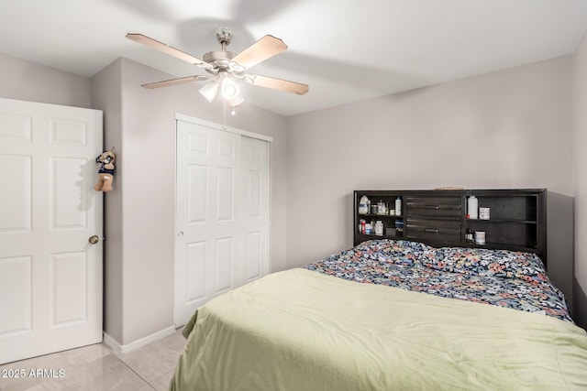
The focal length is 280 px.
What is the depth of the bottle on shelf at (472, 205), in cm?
264.1
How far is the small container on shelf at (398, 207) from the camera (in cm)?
305.1
